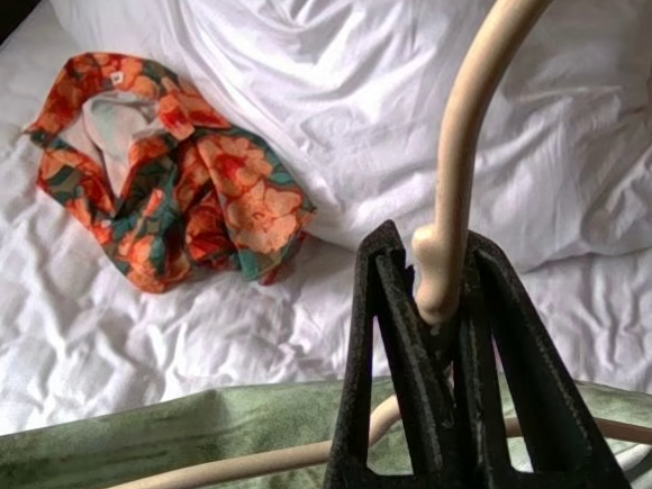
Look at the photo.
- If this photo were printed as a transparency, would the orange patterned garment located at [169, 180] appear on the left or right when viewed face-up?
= left
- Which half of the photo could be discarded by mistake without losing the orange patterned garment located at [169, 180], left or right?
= right
